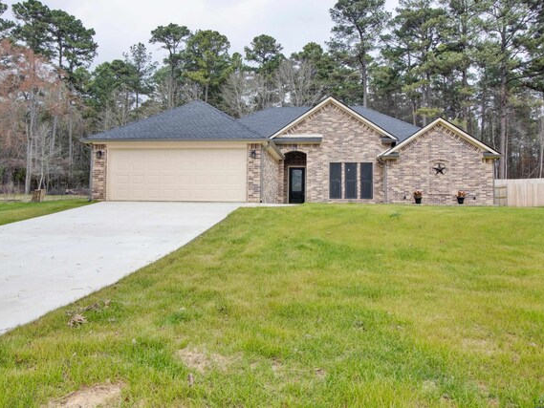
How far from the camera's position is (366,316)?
3.03 meters

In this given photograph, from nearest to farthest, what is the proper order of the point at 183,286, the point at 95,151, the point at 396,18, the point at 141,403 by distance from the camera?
1. the point at 141,403
2. the point at 183,286
3. the point at 95,151
4. the point at 396,18

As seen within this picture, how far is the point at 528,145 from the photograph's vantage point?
3266 centimetres

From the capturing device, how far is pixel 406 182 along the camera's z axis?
51.1 feet

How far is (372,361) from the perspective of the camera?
2.24 m

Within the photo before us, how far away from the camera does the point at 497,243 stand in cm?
645

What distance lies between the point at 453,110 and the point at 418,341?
34501mm

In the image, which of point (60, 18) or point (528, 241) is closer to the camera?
point (528, 241)

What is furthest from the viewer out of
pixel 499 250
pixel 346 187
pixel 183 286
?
pixel 346 187

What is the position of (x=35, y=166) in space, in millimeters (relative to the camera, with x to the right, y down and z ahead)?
(-19935, -3146, 28023)

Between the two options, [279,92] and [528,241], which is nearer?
[528,241]

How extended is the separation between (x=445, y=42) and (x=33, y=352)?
33.0 m

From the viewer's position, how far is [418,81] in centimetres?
2767

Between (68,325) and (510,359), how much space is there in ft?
11.2

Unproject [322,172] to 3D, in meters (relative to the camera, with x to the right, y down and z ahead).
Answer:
(2.49, -1.55, 16.32)

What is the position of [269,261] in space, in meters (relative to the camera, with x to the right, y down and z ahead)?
(-0.04, 0.90, 5.22)

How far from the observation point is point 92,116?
110 feet

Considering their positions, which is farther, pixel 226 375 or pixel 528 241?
pixel 528 241

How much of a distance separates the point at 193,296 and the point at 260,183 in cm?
926

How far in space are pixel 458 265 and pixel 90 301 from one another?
5.06 m

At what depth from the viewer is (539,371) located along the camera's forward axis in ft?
7.03

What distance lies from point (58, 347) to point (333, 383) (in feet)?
6.48

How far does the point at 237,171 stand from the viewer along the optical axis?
12749 millimetres
